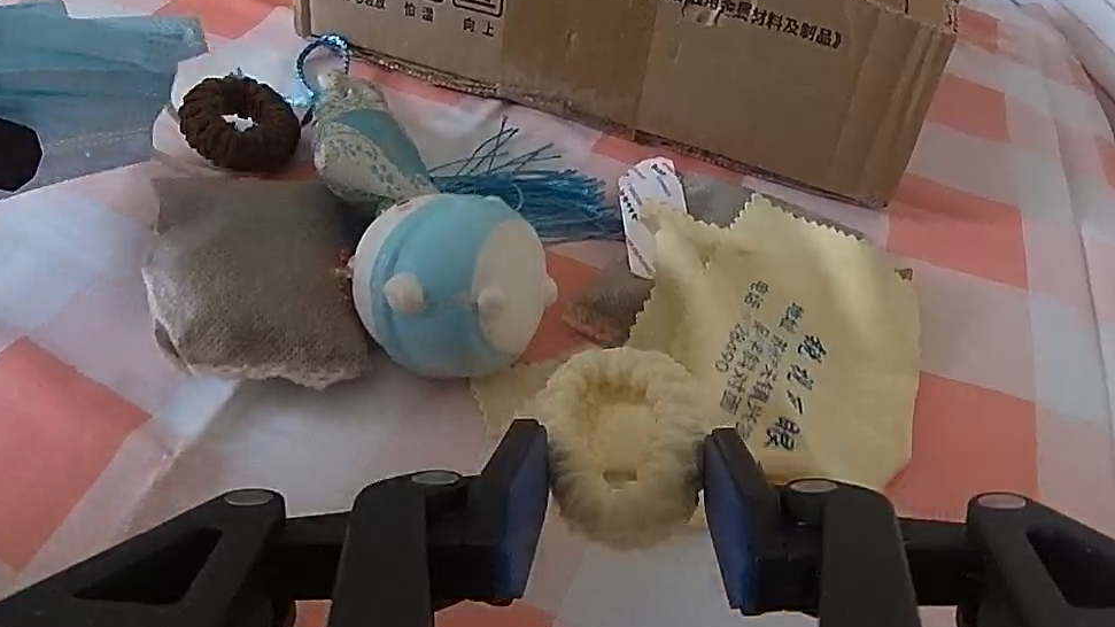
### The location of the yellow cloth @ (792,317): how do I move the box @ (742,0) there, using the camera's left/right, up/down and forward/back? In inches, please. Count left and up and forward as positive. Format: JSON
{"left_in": -0.4, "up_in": -4.0, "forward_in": -1.3}

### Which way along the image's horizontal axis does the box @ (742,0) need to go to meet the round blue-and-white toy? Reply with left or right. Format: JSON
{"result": "left"}

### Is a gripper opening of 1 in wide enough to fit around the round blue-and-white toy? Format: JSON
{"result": false}

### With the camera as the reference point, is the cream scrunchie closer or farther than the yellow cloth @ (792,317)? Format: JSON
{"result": "closer"}

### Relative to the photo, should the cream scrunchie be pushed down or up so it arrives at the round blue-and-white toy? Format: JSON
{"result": "up"}

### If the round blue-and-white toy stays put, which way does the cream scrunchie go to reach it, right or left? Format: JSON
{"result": "left"}

